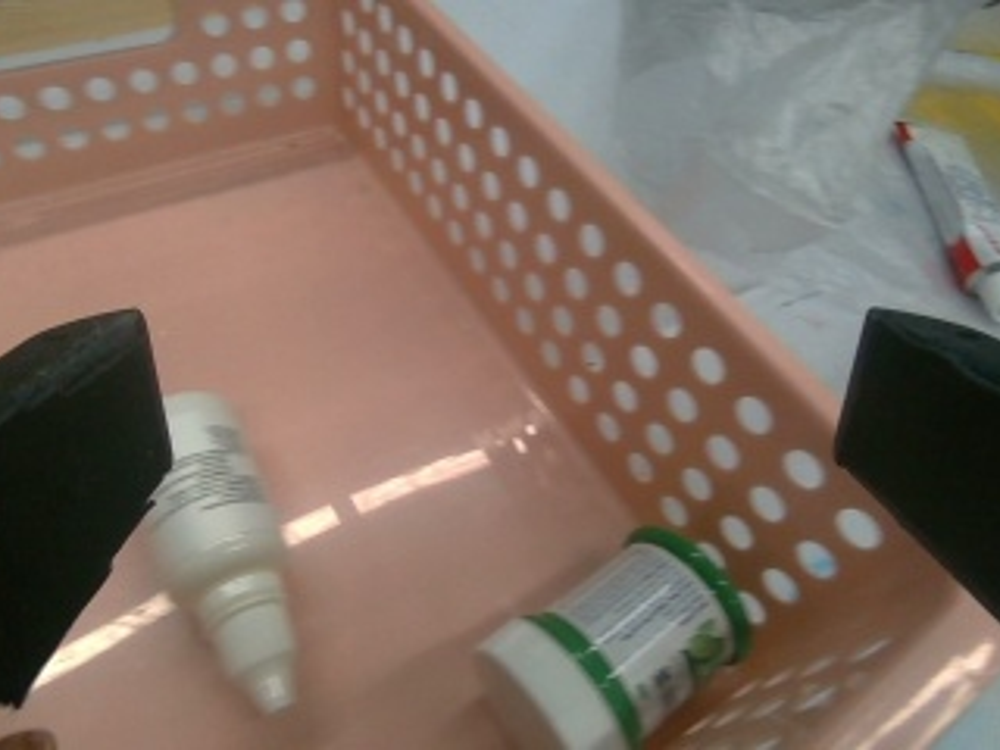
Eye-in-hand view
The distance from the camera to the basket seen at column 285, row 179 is 278mm.
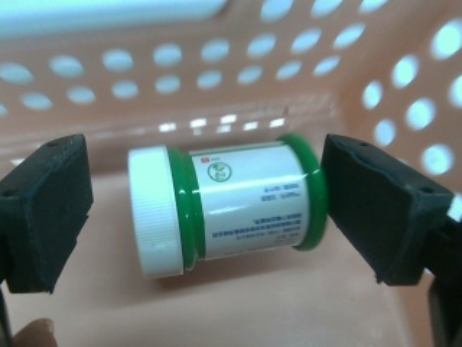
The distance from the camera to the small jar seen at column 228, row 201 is 90mm.
